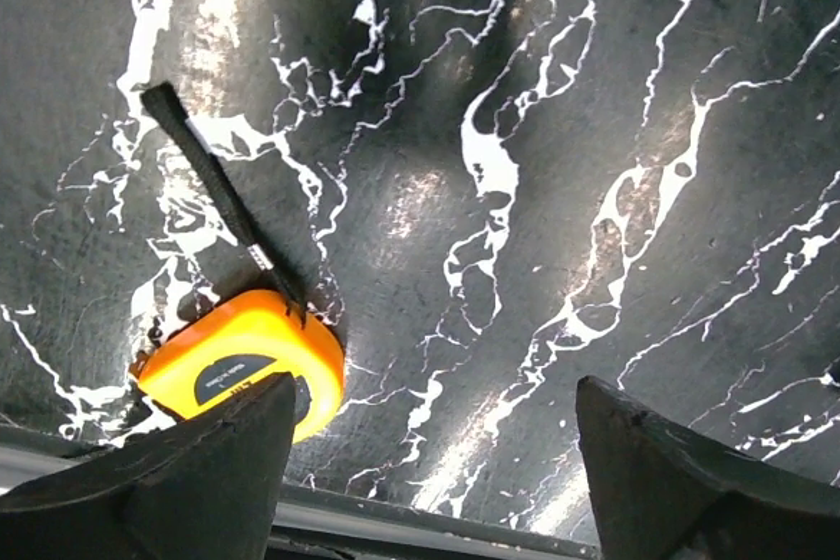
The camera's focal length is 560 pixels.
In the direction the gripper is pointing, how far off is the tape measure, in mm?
30 millimeters.
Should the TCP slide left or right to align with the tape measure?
left
